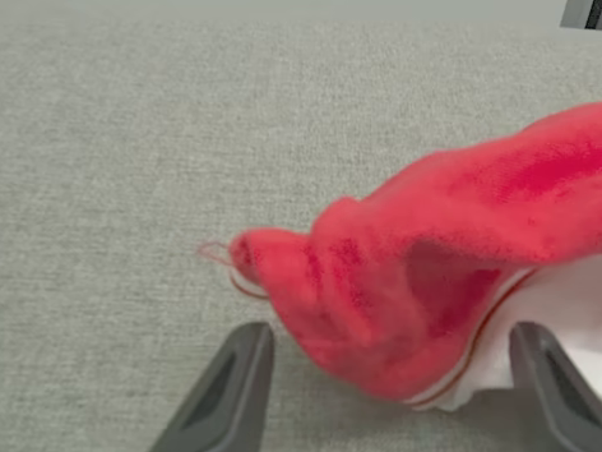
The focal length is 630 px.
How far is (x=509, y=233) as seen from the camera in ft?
0.319

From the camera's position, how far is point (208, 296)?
165mm

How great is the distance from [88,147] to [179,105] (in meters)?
0.040

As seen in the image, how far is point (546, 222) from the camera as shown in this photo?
101 millimetres

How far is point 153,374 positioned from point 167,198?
6.8 centimetres

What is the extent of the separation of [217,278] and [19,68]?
159 mm

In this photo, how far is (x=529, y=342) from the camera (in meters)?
0.090

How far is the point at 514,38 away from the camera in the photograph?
12.69 inches

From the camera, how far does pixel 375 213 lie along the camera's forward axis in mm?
102

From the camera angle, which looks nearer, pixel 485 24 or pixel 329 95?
pixel 329 95

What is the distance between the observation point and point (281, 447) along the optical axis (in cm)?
12.9

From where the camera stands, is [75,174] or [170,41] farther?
[170,41]

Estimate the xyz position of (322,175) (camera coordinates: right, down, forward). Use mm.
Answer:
(8, -16, 208)

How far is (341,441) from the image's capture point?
0.130 metres

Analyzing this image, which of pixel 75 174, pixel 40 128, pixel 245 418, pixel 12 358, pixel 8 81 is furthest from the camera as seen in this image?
pixel 8 81

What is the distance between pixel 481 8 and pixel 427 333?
0.625 meters

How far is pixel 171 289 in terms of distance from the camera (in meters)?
0.168

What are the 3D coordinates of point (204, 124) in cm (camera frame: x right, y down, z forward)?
(-3.2, -3.5, 23.6)

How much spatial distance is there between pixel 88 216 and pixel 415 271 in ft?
0.397

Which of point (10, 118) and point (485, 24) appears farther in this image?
point (485, 24)

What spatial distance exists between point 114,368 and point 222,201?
0.221 feet

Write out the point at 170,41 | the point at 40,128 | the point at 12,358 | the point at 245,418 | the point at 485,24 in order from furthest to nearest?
the point at 485,24, the point at 170,41, the point at 40,128, the point at 12,358, the point at 245,418

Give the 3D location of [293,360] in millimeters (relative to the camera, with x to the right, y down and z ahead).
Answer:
(-2, 32, 147)
